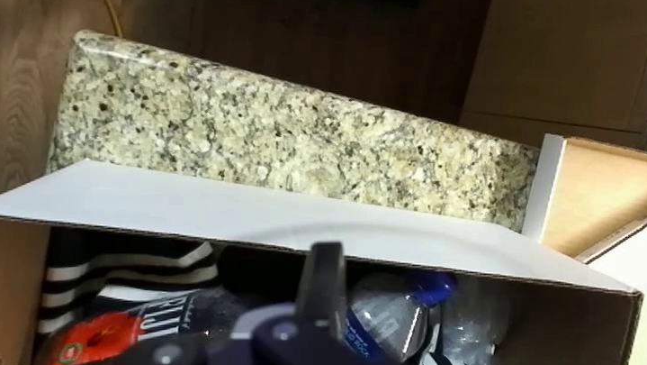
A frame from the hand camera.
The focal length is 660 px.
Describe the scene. An open cardboard box with a white flap holds plastic bottles and a black-and-white striped cloth. A dark gripper reaches in at the bottom of the view. Beyond the box is a speckled stone-like countertop, with a wood-look floor past it.
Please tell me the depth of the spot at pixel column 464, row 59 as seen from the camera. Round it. 154 centimeters.
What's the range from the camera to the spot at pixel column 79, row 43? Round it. 60 centimeters.
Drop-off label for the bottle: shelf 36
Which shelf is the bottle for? Shelf 36
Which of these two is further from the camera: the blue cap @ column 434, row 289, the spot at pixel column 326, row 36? The spot at pixel column 326, row 36.
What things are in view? Open box, plastic bottles, striped cloth, speckled countertop, dark gripper
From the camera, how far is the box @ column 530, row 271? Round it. 41 centimeters.
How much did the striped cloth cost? I can't tell the cloth's price from a photo.
